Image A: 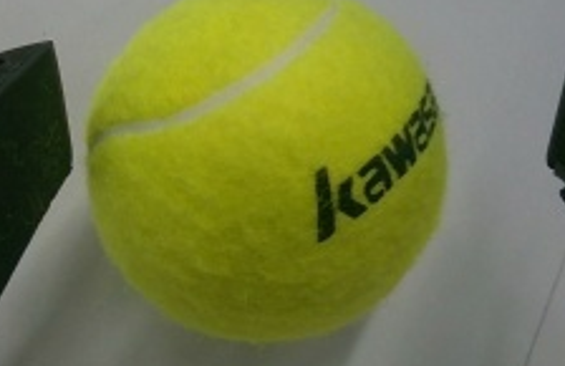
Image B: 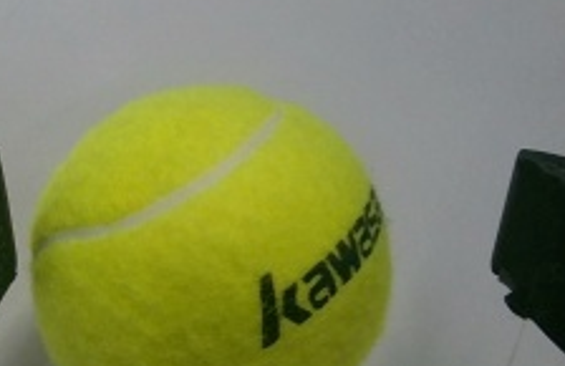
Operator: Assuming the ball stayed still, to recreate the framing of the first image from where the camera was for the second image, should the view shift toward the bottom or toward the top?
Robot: toward the bottom
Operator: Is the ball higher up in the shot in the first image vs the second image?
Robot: yes
